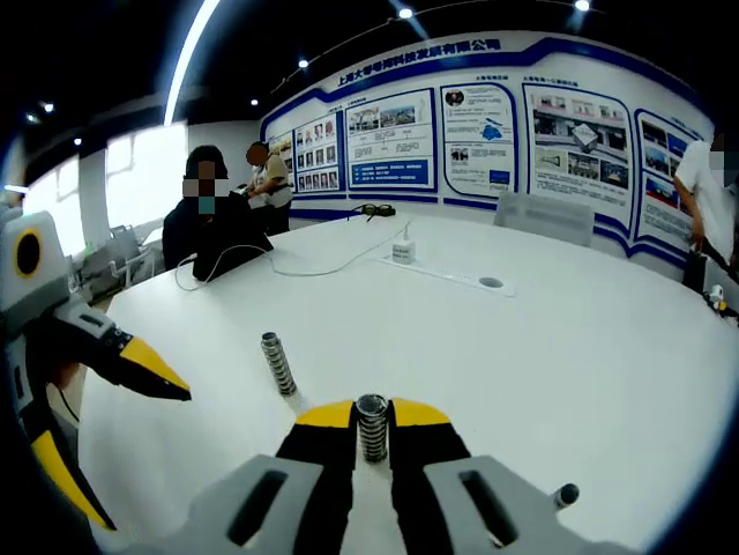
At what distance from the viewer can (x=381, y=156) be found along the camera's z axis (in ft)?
7.66

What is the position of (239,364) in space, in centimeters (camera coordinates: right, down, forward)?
(-13.5, 7.9, 21.0)

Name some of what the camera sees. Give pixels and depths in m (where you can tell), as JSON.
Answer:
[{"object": "table", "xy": [231, 306], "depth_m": 0.321}, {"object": "bare pin", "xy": [562, 496]}, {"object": "spring", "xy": [370, 427], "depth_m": 0.108}]

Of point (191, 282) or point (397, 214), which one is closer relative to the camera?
point (191, 282)

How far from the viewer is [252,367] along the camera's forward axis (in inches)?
8.18

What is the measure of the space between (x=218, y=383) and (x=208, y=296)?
0.781ft

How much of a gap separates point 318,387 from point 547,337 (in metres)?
0.25

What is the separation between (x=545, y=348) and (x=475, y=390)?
0.357 ft

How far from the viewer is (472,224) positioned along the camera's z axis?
844mm

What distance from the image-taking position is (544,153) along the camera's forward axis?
132.4 cm

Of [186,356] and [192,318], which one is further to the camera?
[192,318]

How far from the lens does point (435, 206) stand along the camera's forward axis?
217.0 centimetres

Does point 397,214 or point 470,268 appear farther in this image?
point 397,214

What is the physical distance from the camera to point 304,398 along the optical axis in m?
0.18

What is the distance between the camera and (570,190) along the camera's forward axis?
4.238 feet

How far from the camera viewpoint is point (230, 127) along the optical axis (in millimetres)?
3269

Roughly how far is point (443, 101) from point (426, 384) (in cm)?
236.7

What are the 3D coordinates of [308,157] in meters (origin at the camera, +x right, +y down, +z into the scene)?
(-0.935, -1.856, 3.073)
